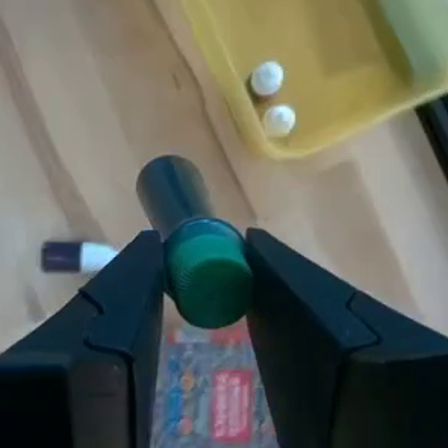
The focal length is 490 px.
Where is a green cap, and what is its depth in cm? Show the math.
Position in the image: (209, 274)
Edges: (203, 232), (218, 327)
Apparent span = sqrt((218 - 203)^2 + (327 - 232)^2) = 96 px
Physical span ≈ 1.8 cm
Depth = focal length * physical span / apparent span = 490 * 1.8 / 96 = 9.2 cm
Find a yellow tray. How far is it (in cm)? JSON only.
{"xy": [327, 3], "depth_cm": 32.5}
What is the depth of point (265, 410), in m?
0.262
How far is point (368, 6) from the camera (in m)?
0.321
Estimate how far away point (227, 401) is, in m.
0.262
